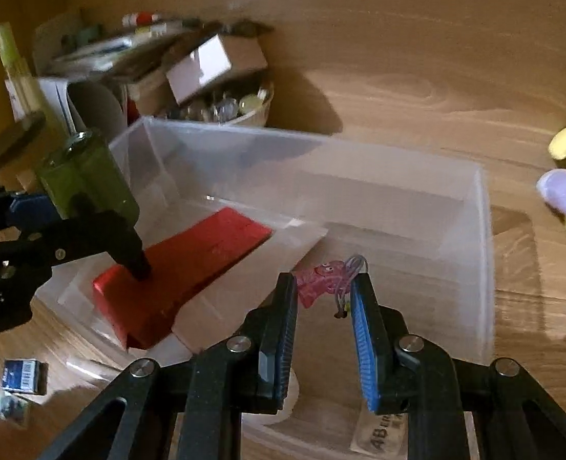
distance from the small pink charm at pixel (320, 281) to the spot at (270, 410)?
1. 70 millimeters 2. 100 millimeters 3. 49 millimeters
1.
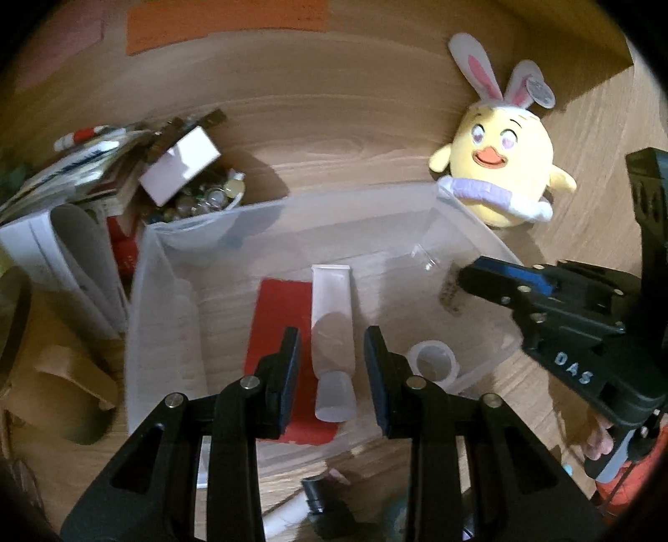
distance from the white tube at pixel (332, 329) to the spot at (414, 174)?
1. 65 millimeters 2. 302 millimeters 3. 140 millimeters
2.
